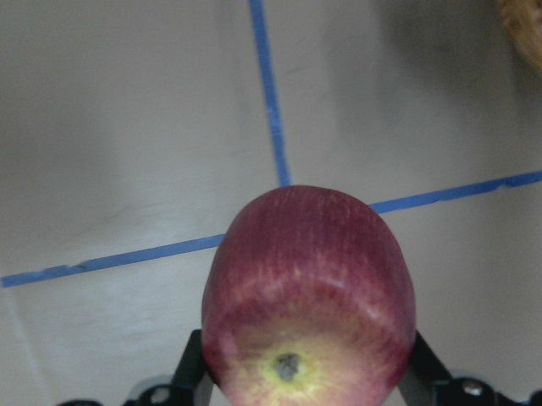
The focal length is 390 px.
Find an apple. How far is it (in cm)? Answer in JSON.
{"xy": [309, 309], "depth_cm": 12.5}
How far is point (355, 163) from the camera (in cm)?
30.7
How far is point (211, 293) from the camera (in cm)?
14.1
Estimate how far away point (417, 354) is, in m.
0.129
